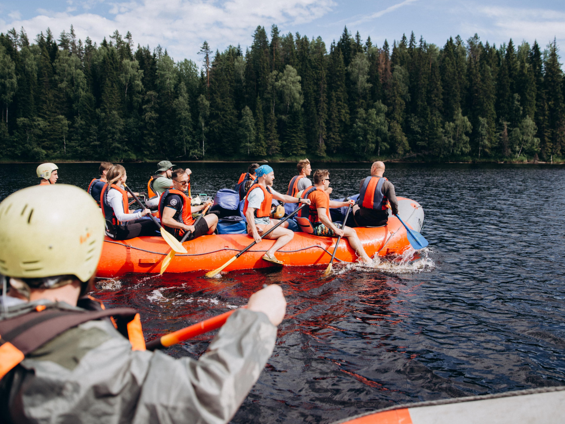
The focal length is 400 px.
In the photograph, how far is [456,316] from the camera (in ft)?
19.4

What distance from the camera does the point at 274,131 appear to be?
5281 cm

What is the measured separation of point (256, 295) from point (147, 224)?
707 cm

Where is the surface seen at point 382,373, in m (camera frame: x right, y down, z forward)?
(1.08, 1.74, 4.37)

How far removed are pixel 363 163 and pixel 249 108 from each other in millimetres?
17123

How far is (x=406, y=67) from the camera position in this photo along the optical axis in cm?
6085

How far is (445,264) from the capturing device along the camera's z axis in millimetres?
8570

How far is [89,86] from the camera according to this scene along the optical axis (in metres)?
57.4

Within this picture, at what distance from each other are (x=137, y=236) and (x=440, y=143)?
50156 mm

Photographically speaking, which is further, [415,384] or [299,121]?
[299,121]

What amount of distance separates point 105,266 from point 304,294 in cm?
355

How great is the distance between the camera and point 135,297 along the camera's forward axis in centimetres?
643

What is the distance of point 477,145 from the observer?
52.6m

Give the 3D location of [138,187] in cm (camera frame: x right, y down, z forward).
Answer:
(-857, -147, 2394)

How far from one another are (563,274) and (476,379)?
5.02 metres

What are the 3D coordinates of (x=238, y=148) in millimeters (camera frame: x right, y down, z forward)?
(-5827, -8406, 52921)

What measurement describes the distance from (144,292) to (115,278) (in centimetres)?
96

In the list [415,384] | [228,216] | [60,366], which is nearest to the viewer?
[60,366]

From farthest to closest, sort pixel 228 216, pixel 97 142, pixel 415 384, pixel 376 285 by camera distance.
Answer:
pixel 97 142
pixel 228 216
pixel 376 285
pixel 415 384

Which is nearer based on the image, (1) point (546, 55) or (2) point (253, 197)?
(2) point (253, 197)

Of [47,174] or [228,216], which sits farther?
[228,216]

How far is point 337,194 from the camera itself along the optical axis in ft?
67.0

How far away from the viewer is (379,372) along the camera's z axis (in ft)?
14.4
